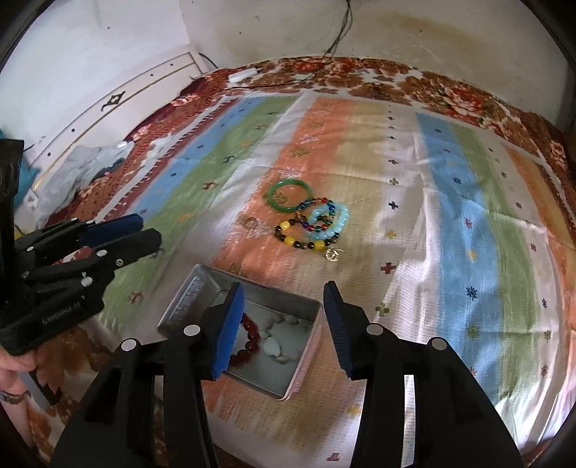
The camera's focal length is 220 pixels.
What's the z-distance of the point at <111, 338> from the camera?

23.2 cm

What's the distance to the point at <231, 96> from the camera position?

74.4 cm

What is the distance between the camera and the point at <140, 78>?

69.3 cm

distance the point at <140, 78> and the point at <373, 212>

118.9 cm

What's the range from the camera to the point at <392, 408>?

4.1 cm

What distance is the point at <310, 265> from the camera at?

28.2 cm

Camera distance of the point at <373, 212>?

31.7 cm

